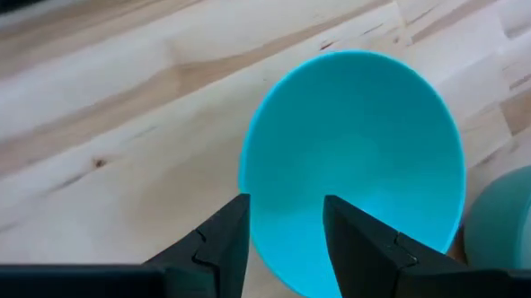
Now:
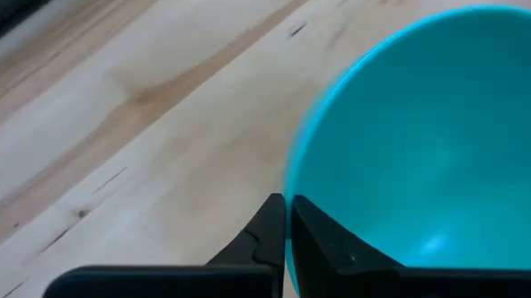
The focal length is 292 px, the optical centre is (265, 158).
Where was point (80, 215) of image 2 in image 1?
[97, 165]
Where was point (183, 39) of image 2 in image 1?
[233, 29]
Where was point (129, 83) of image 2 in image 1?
[178, 53]
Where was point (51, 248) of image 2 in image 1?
[60, 191]
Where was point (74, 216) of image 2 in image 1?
[92, 164]
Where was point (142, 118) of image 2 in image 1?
[182, 86]
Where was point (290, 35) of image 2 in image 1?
[321, 48]
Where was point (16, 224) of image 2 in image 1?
[33, 159]
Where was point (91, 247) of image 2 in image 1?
[100, 198]
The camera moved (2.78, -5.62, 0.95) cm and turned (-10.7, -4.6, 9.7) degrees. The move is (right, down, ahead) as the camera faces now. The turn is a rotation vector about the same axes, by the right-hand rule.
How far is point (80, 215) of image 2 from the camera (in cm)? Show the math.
In image 1: (97, 165)
Lens distortion: small
Corrected for the turn = (97, 165) rotated by (10.7, 4.6, -9.7) degrees = (125, 137)
Parallax in y = 137 - 215 = -78 px
Pixels from centre = 137 - 158 = -21 px
Depth = (focal length · move down - pixels from centre · move ahead) / parallax = (292 · (-5.62) - (-21) · 0.95) / (-78) = (-1641.04 - (-19.95)) / (-78) = -1621.09 / (-78) = 20.8 cm
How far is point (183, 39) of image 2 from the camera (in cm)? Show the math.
In image 1: (233, 29)
Lens distortion: small
Corrected for the turn = (233, 29) rotated by (10.7, 4.6, -9.7) degrees = (226, -35)
Parallax in y = -35 - 39 = -74 px
Pixels from centre = -35 - 158 = -193 px
Depth = (focal length · move down - pixels from centre · move ahead) / parallax = (292 · (-5.62) - (-193) · 0.95) / (-74) = (-1641.04 - (-183.35)) / (-74) = -1457.69 / (-74) = 19.7 cm
